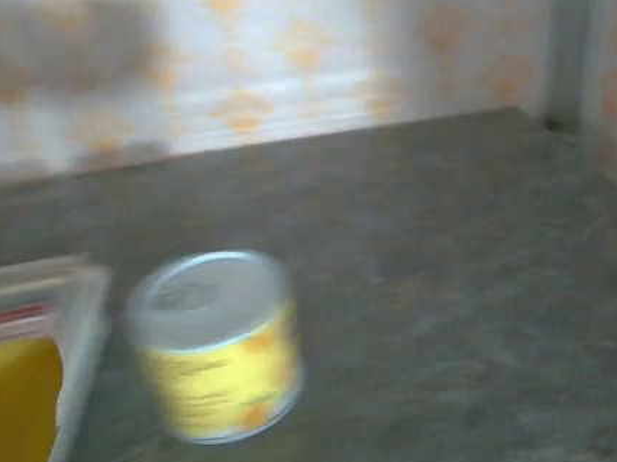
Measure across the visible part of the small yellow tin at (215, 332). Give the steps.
True size ≈ 9.3 cm
Endpoints: (195, 256), (243, 438)
Apparent size = sqrt((243 - 195)^2 + (438 - 256)^2) = 188 px
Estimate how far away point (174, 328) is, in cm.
25.8
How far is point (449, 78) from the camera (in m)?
0.61
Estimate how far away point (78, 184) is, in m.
0.52
